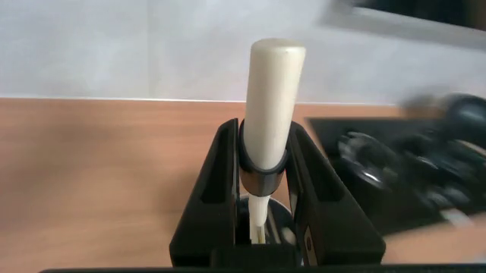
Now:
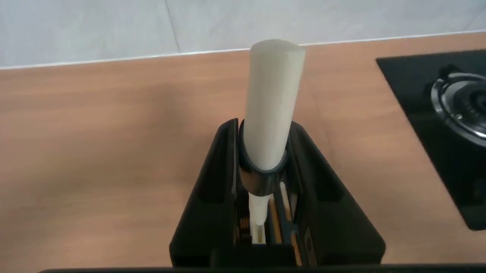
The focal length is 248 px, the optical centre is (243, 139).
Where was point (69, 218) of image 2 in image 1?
[47, 252]
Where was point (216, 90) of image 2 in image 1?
[185, 133]
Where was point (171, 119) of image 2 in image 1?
[146, 157]
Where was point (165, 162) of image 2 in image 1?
[142, 196]
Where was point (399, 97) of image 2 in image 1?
[322, 147]
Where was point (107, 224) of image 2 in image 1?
[88, 255]
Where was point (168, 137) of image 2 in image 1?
[144, 173]
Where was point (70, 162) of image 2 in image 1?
[45, 196]
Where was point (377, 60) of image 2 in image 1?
[307, 119]
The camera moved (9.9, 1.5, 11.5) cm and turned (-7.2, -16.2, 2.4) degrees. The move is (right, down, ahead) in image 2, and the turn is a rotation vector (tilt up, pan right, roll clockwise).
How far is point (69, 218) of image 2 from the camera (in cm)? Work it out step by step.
Match in image 1: (47, 252)
Lens distortion: small
Corrected for the turn = (47, 252) rotated by (7.2, 16.2, -2.4) degrees = (151, 208)
Shift in x = 151 - 69 = 82 px
Pixels from centre = 151 - 243 = -92 px
Depth = (focal length · move right - pixels from centre · move ahead) / shift = (248 · 9.9 - (-92) · 11.5) / 82 = (2455.2 - (-1058)) / 82 = 3513.2 / 82 = 42.8 cm
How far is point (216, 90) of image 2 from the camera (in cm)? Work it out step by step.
Match in image 1: (185, 133)
Lens distortion: small
Corrected for the turn = (185, 133) rotated by (7.2, 16.2, -2.4) degrees = (255, 103)
Shift in x = 255 - 216 = 39 px
Pixels from centre = 255 - 243 = 12 px
Depth = (focal length · move right - pixels from centre · move ahead) / shift = (248 · 9.9 - 12 · 11.5) / 39 = (2455.2 - 138) / 39 = 2317.2 / 39 = 59.4 cm
